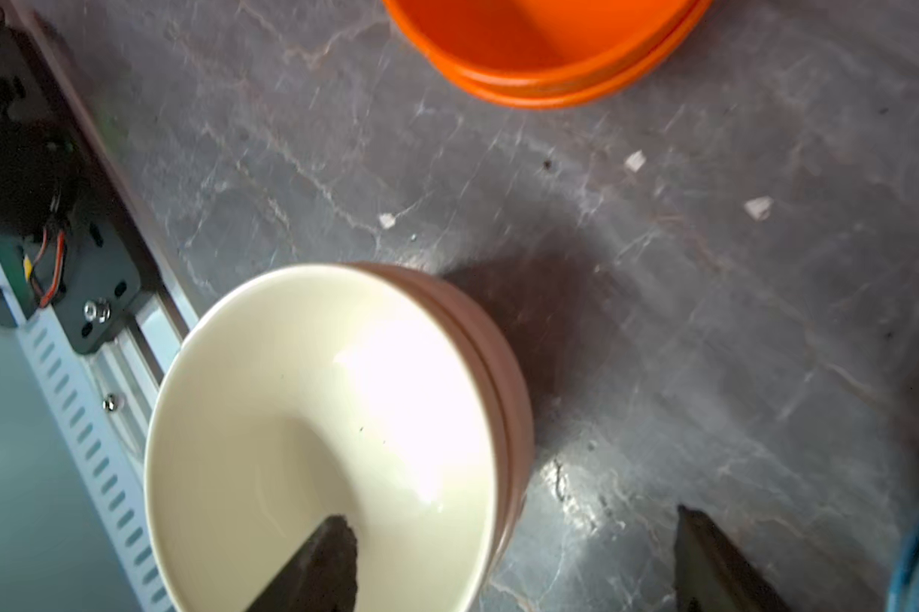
- Determine if the cream bowl at (322, 408) is positioned left of the end effector.
= Yes
- How far forward, along the gripper's axis, is the cream bowl at (322, 408) from the tips of the jaws? Report lengths in centimetres. Leave out the unit.
= 8.6
